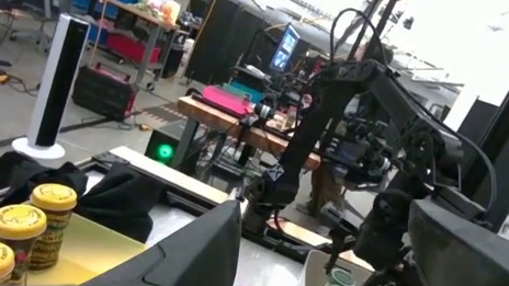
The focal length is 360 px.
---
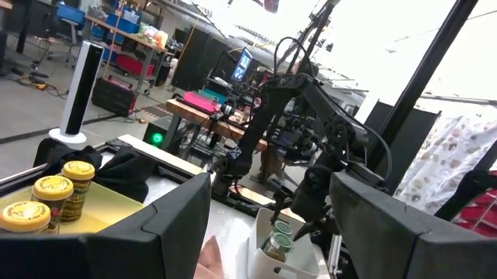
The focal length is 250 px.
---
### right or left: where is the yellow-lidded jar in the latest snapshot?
Left

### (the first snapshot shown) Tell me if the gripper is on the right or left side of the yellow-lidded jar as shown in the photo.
Right

